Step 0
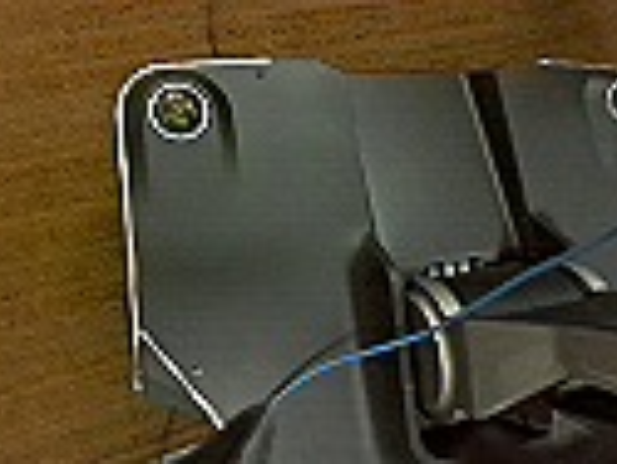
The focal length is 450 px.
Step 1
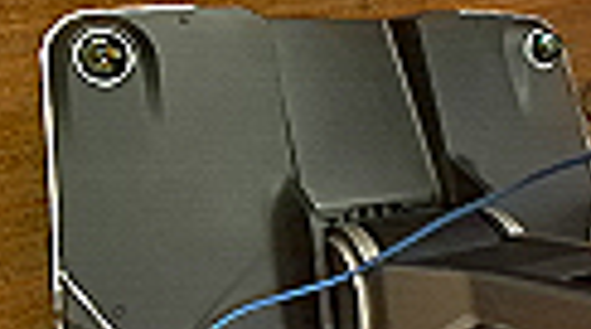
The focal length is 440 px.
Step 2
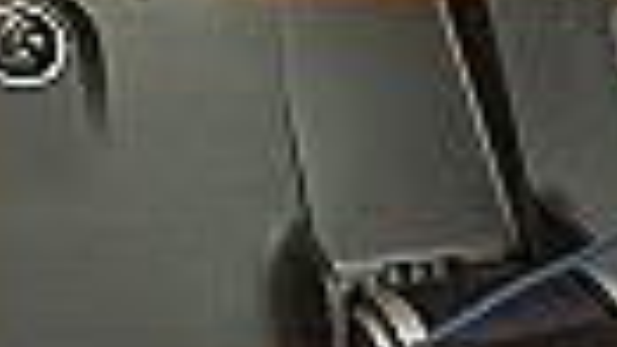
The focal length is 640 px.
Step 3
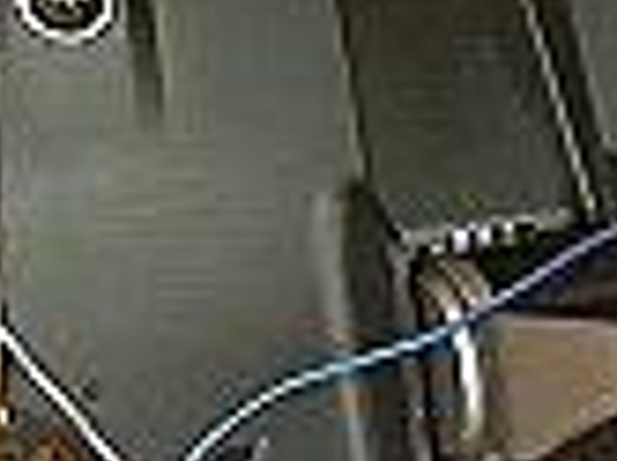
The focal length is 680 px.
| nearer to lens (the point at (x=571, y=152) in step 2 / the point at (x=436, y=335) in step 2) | The point at (x=436, y=335) in step 2 |
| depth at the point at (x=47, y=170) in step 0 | 65.7 centimeters |
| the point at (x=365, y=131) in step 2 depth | 50.8 centimeters |
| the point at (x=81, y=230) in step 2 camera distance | 39.9 centimeters |
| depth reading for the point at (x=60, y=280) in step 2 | 38.9 centimeters |
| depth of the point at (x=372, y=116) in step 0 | 50.3 centimeters |
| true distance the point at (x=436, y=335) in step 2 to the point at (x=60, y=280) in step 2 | 22.7 centimeters |
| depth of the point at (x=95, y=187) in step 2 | 40.7 centimeters |
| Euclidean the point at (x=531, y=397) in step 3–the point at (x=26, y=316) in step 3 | 28.2 centimeters |
